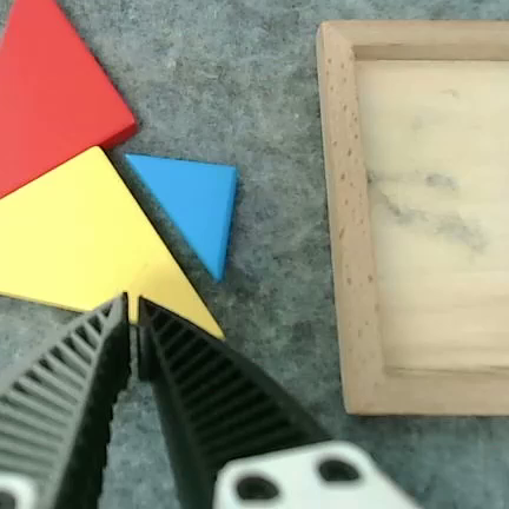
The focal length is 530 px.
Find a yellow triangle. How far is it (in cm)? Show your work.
Pixel: (53, 239)
Endpoints: (56, 306), (87, 150)
Apparent span = √((87 − 56)² + (306 − 150)²) = 159 px
Physical span ≈ 4.4 cm
Depth = focal length × physical span / apparent span = 530 × 4.4 / 159 = 14.7 cm
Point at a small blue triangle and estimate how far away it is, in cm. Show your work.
Pixel: (194, 196)
Endpoints: (171, 219), (235, 171)
Apparent span = √((235 − 171)² + (219 − 171)²) = 80 px
Physical span ≈ 2.2 cm
Depth = focal length × physical span / apparent span = 530 × 2.2 / 80 = 14.6 cm
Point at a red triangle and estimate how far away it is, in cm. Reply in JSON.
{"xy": [37, 98], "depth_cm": 15.5}
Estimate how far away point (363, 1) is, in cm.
16.3
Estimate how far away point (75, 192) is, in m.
0.147
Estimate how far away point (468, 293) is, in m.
0.145
